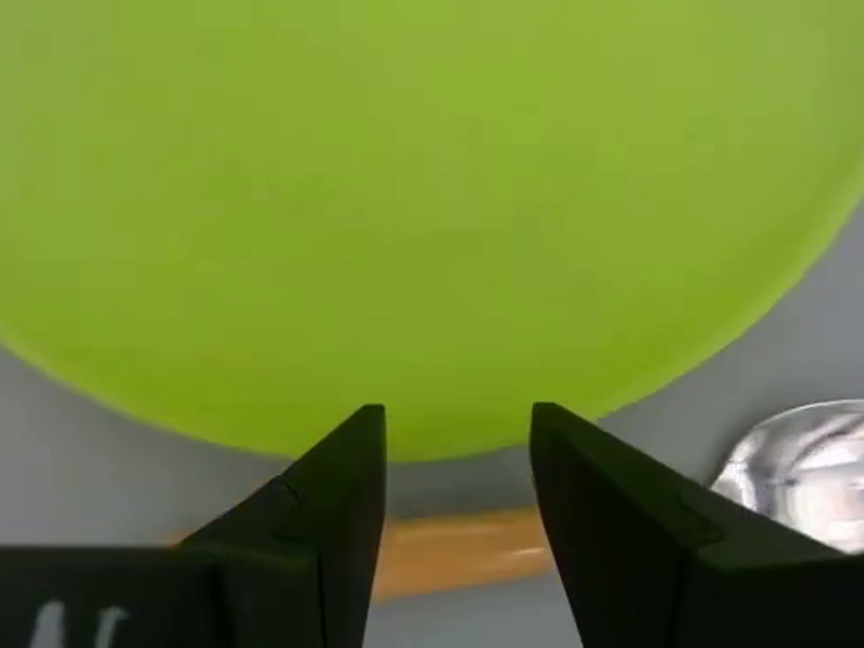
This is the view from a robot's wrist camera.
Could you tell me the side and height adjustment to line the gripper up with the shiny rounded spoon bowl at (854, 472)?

right: 0.096 meters / down: 0.024 meters

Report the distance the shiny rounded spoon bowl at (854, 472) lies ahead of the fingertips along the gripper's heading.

0.019 meters

